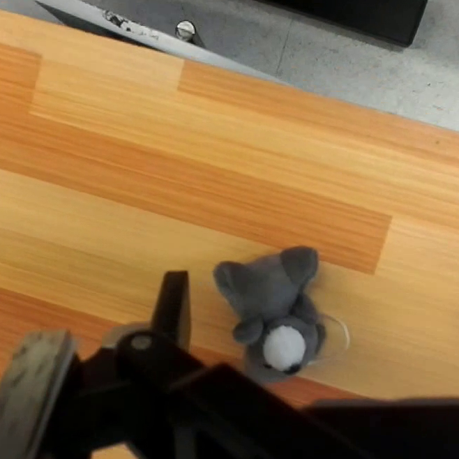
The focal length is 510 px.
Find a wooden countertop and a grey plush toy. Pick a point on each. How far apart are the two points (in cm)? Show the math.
Wooden countertop: at (149, 197), depth ≈ 25.3 cm
Grey plush toy: at (264, 291), depth ≈ 23.5 cm
Offset in the image plane ≈ 7.2 cm
Depth offset = 25.3 − 23.5 = 1.8 cm
Total distance = √(offset in the image plane² + depth offset²) = √(7.2² + 1.8²) = 7.4 cm
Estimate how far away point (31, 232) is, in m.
0.26
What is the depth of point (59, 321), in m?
0.26
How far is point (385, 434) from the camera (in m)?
0.09
